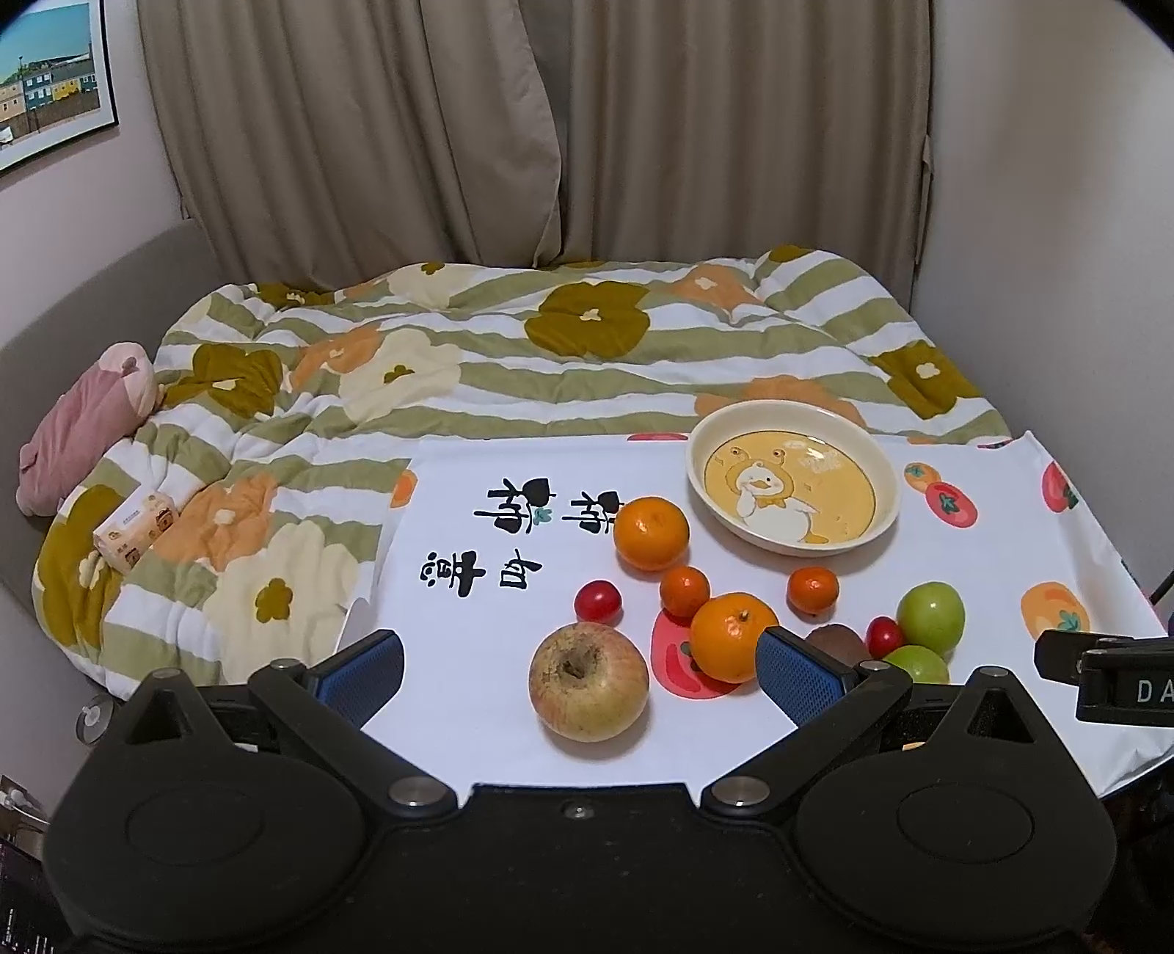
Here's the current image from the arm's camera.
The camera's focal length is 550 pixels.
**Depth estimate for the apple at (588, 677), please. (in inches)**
around 11.9 inches

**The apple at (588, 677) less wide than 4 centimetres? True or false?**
false

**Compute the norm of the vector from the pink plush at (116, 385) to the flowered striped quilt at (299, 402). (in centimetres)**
around 40.5 centimetres

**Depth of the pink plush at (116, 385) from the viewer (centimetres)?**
around 75.1 centimetres

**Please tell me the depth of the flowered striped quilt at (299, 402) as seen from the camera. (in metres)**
around 0.982 metres

